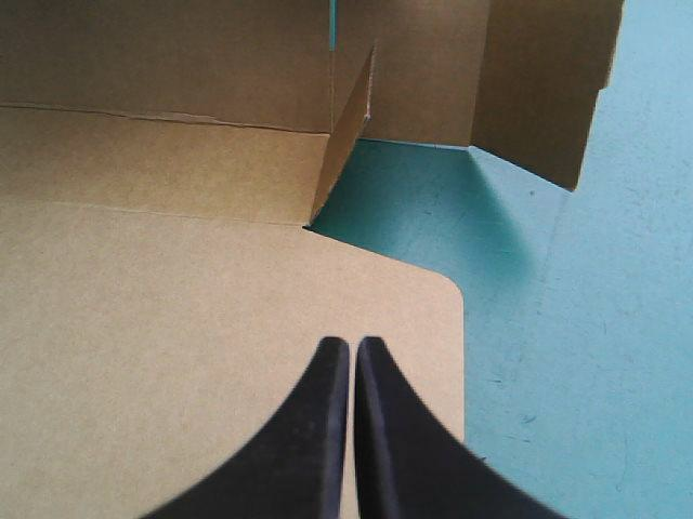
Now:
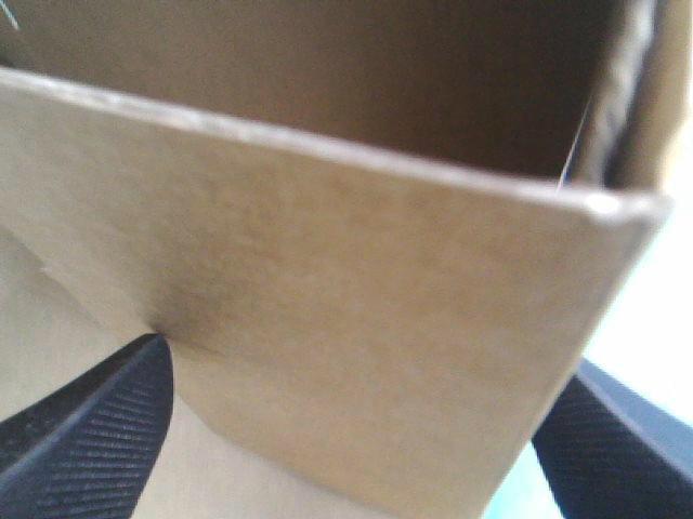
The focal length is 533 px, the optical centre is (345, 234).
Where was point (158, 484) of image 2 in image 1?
[136, 264]
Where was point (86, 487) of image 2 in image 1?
on the gripper
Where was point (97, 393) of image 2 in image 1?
on the gripper
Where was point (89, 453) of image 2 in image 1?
on the gripper
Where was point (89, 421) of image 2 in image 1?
on the gripper
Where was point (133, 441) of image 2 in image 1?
on the gripper
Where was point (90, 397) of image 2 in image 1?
on the gripper
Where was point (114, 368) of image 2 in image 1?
on the gripper
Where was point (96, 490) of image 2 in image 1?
on the gripper
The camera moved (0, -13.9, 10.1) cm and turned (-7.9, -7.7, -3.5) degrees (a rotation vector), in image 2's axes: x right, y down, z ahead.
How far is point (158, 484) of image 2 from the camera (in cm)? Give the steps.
Same point in image 1: (136, 264)
Lens distortion: small
Corrected for the turn = (136, 264) rotated by (7.9, 7.7, 3.5) degrees = (215, 180)
Disparity in y = 180 - 484 = -304 px
Pixels from centre = 180 - 234 = -54 px
Depth = (focal length * move down - pixels from centre * move ahead) / disparity = (533 * (-13.9) - (-54) * 10.1) / (-304) = (-7408.7 - (-545.4)) / (-304) = -6863.3 / (-304) = 22.6 cm
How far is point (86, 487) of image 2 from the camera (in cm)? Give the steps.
Same point in image 1: it moves with the camera, so can't triangulate
Depth ≈ 8.5 cm
